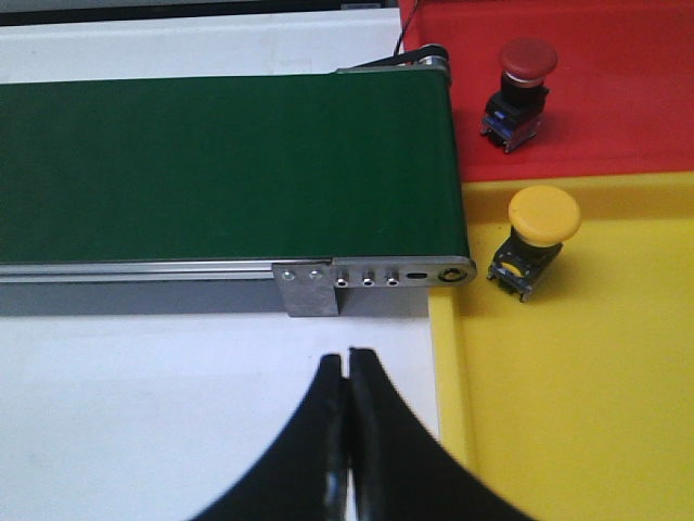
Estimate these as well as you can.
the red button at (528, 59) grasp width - 37 millimeters.
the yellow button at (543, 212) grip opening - 38 millimeters.
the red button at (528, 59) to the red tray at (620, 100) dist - 130 millimeters.
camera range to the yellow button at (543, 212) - 294 millimeters.
